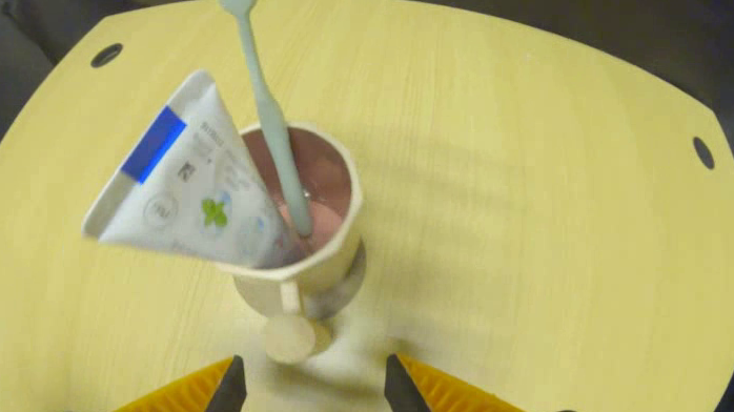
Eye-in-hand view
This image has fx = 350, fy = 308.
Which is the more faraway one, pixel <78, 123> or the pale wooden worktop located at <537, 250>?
Pixel <78, 123>.
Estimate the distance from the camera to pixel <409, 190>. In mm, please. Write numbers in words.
Two hundred fifty-two millimetres.
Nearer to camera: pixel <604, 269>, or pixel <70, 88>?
Pixel <604, 269>.
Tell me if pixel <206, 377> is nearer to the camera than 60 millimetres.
No.
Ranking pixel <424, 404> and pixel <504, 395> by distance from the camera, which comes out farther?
Pixel <504, 395>.
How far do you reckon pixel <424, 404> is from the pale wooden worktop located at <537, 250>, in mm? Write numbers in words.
One hundred eighty millimetres.
